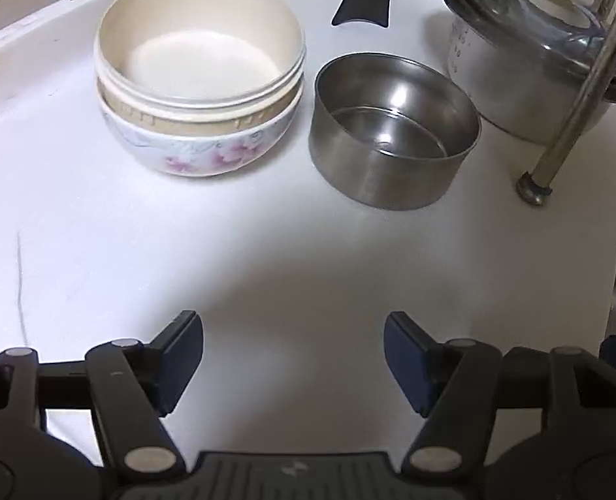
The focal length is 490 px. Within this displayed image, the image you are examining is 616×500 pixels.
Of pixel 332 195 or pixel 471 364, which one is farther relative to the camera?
pixel 332 195

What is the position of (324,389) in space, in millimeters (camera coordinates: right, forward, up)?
(8, 232, -69)

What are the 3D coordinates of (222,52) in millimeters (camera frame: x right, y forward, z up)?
(-57, 301, 130)

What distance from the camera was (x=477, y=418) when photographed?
7.3cm

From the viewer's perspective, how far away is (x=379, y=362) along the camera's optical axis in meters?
0.245

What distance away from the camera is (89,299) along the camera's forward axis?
238 mm

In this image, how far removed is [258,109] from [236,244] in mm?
80

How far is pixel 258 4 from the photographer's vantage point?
26.9 cm

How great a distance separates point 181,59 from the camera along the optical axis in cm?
29.4

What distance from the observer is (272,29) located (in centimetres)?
27.8

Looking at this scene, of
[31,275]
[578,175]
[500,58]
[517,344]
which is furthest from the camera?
[578,175]

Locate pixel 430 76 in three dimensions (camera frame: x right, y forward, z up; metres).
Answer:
(0.089, 0.328, 0.124)

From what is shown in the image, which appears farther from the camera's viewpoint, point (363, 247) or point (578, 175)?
point (578, 175)

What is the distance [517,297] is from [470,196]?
8.3 cm

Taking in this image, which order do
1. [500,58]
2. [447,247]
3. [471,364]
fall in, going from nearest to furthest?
[471,364] < [447,247] < [500,58]

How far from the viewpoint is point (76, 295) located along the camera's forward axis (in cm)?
23.8

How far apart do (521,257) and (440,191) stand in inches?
2.80

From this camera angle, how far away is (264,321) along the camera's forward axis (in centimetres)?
24.9

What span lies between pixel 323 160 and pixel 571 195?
20.9 cm

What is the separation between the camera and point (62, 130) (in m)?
0.304

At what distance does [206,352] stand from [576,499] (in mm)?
202

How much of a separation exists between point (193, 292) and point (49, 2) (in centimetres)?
25.2
